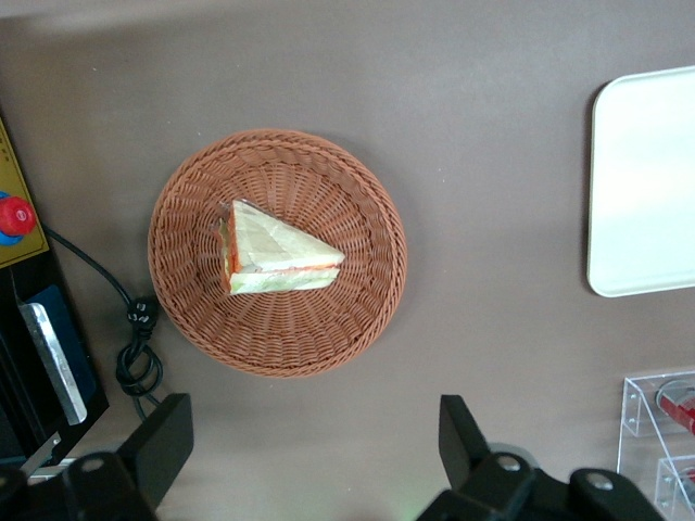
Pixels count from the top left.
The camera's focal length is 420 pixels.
> Teleop question: on the wrist feed, do I drive up or down to aim at the sandwich?
up
> What is the current distance between the fingertips and the round reddish-brown basket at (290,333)? In centimetres, please.
39.2
> Would lining up on the sandwich mean heading right? True or false?
False.
> how far forward must the claw go to be level with the sandwich
In centimetres, please.
26.8
